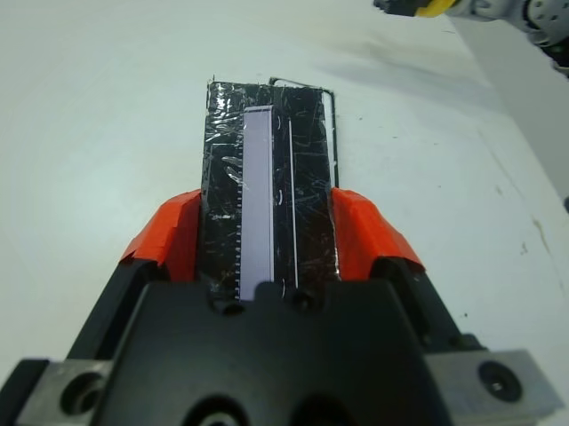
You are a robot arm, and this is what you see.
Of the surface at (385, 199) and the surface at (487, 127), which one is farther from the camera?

the surface at (487, 127)

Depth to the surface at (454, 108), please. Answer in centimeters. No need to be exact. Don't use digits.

twenty-six centimetres

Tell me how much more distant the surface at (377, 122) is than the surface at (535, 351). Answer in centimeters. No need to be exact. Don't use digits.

nine centimetres

